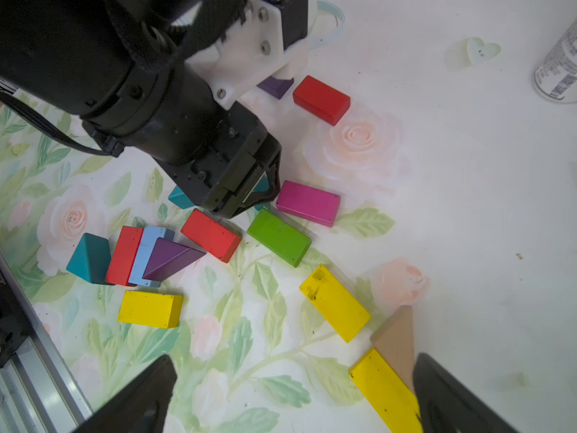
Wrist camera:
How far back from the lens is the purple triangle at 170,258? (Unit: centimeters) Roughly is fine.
24 cm
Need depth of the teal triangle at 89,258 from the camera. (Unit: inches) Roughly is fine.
10 in
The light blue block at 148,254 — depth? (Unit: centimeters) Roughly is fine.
26 cm
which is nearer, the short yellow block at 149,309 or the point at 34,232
The short yellow block at 149,309
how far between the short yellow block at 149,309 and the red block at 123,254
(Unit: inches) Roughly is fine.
3 in
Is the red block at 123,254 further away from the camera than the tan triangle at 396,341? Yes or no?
Yes
